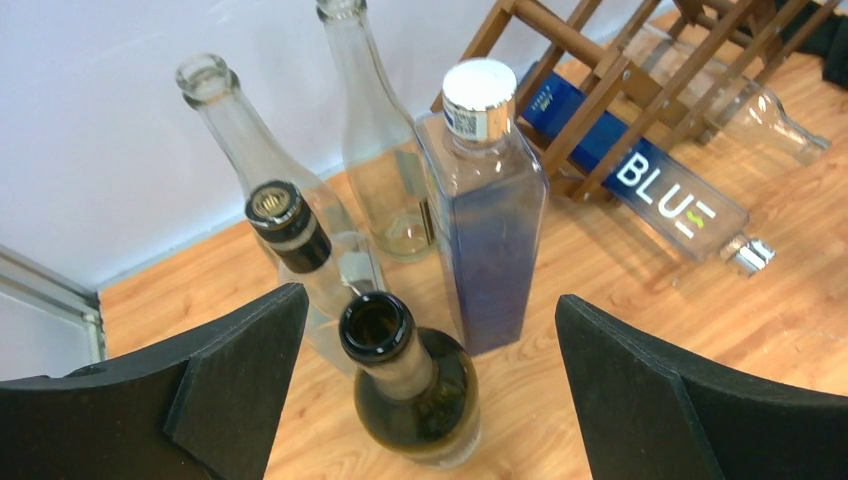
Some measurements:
- In a Ken Burns effect going from the blue bottle at (487,185) to the black-capped bottle at (328,260), does the view drift right or left?
= left
- If something were placed exactly halfway between the blue bottle at (487,185) and the black-capped bottle at (328,260), would it appear to the right of the blue bottle at (487,185)?
= no
